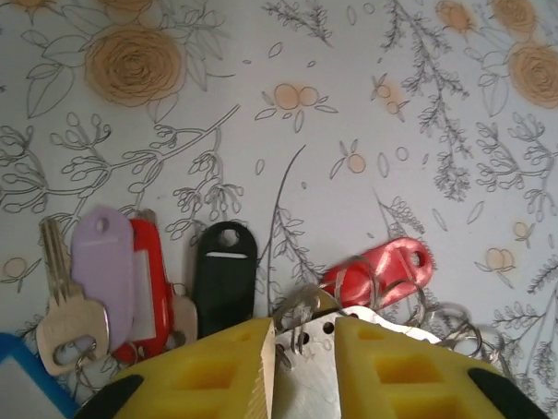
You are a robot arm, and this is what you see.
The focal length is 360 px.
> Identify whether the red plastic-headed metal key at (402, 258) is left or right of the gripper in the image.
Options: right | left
right
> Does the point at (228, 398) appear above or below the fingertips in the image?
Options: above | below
below
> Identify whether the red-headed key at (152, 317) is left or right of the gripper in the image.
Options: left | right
left
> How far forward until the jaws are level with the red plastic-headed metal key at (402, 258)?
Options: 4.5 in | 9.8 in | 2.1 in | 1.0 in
2.1 in
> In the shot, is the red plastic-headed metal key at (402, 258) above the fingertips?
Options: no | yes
yes
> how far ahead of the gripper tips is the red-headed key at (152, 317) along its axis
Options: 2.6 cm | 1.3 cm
2.6 cm
